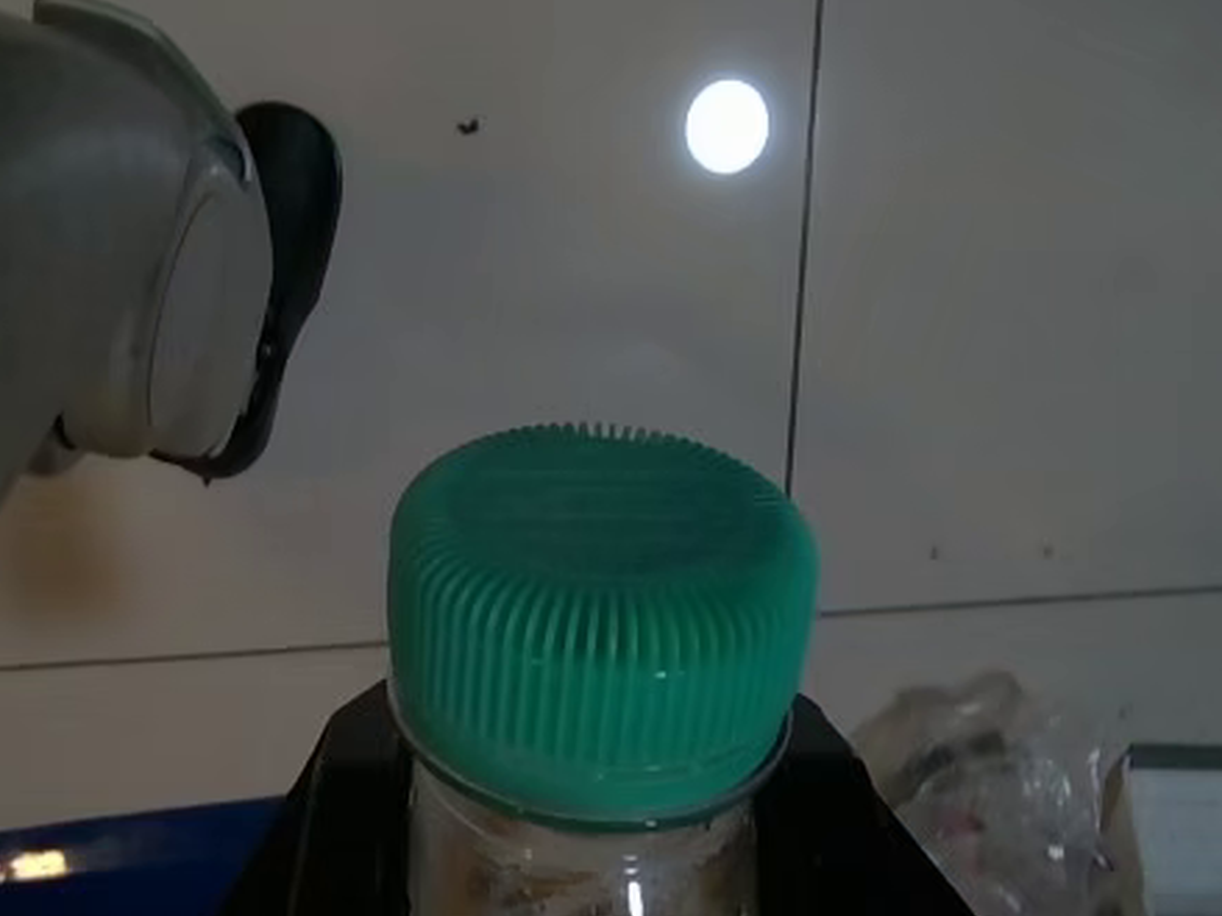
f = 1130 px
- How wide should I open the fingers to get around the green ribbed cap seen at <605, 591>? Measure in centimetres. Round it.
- 3 cm
